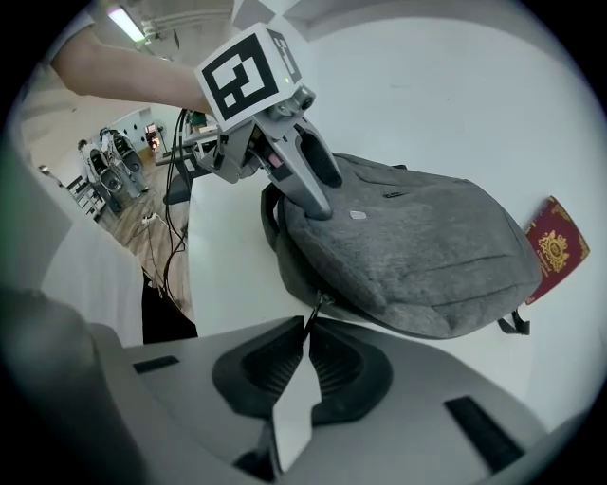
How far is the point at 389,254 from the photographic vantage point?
13.5 centimetres

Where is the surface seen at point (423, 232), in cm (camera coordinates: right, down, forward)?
(14.3, -1.4, 14.4)

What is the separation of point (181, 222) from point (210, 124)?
1250 millimetres

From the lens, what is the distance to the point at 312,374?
0.315 feet

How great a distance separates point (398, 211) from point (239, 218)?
0.767 feet

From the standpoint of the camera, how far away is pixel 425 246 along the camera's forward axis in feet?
0.430

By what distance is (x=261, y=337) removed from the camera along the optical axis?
0.067m

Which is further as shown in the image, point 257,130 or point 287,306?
point 287,306

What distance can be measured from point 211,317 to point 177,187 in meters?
1.265

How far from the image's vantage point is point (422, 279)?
0.351 feet

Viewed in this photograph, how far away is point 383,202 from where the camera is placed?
0.697 ft

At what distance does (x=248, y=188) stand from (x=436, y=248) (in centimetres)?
31.8

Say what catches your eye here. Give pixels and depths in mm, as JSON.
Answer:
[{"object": "grey fabric backpack", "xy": [418, 251], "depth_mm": 130}]

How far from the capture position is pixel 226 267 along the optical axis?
0.492ft

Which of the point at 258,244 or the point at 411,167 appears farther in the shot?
the point at 411,167

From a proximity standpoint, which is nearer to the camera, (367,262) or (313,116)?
(367,262)

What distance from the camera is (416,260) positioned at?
123mm

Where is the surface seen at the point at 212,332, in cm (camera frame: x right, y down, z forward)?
(-8.4, 8.1, 10.5)
